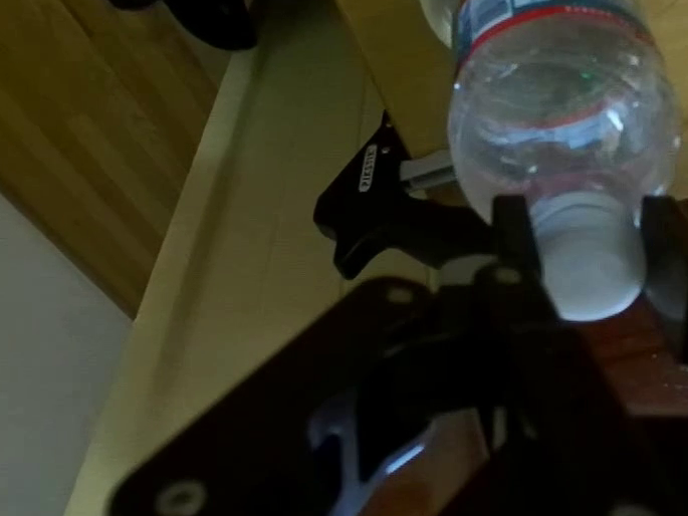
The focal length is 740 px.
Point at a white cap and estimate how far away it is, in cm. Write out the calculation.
Pixel: (583, 222)
Endpoints: (580, 193), (603, 317)
Size in pixels = √((603 - 580)² + (317 - 193)²) = 126 px
Physical size ≈ 2.8 cm
Depth = focal length × physical size / size in pixels = 740 × 2.8 / 126 = 16.4 cm
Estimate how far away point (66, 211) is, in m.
1.667
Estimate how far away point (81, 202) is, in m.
1.651
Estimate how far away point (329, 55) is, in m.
0.953
